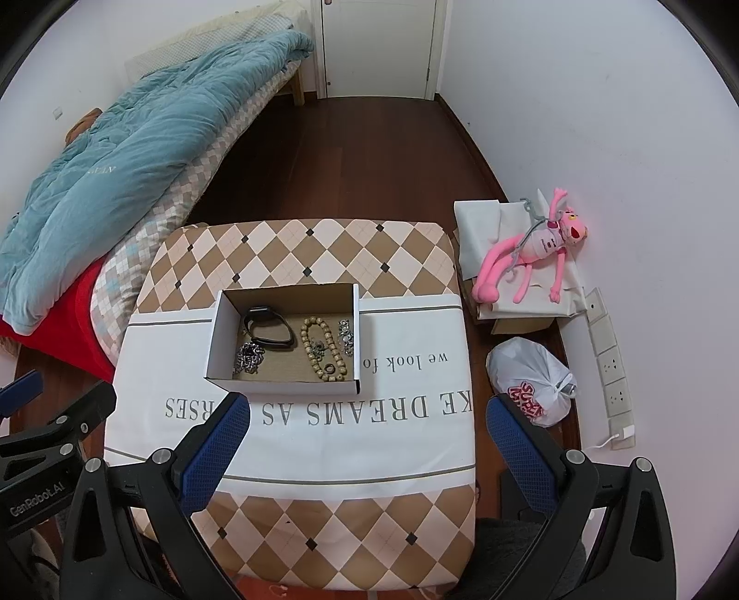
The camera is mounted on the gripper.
Distance of the surface at (493, 174) from the lens? [centimetres]
117.1 cm
Point to any box.
(284, 382)
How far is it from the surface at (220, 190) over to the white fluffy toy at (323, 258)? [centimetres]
not found
Where in the image can you see the white plastic bag?
(530, 381)
What is the true 3D distance from the pink plush toy at (530, 251) to the surface at (190, 337)? [centimetres]
85.6 cm
At which pixel can you see the table, and how far away, in centimetres?
(296, 429), 32.5 cm
how far apart the surface at (433, 165) and the surface at (354, 520)
[centimetres]
150.7 cm
